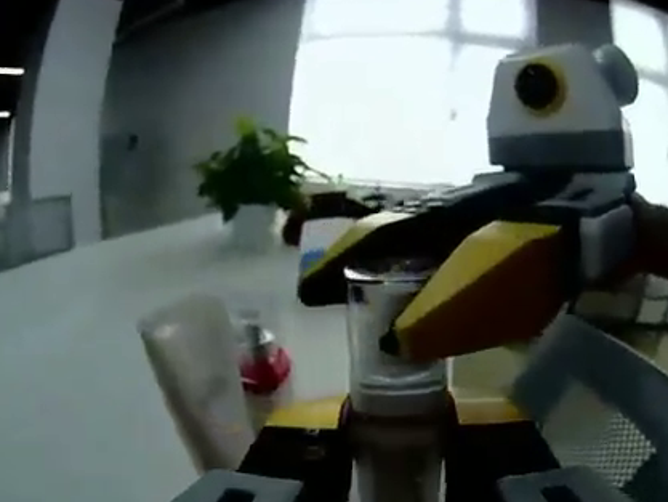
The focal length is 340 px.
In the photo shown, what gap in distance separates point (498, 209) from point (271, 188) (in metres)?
0.846

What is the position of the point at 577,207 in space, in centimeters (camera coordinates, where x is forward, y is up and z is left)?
(8.3, 1.3, -7.3)

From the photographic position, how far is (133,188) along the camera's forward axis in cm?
271.8

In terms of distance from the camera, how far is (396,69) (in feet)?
6.791

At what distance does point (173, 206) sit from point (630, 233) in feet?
9.782

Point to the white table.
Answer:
(32, 400)

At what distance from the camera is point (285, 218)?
107.6 cm

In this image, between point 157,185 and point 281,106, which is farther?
point 157,185

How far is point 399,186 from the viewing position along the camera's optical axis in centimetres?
222.7

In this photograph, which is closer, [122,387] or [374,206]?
[122,387]

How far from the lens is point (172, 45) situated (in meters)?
2.379

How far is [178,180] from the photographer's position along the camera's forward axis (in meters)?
2.587

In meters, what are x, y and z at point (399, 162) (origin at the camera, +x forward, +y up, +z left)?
(2.199, 0.592, -0.432)

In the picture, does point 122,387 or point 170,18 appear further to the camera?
point 170,18

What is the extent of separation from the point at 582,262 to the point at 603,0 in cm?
292.8

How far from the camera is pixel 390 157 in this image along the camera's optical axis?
221.0cm

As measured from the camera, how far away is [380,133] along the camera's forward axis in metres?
2.190

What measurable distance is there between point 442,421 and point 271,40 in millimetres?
2717
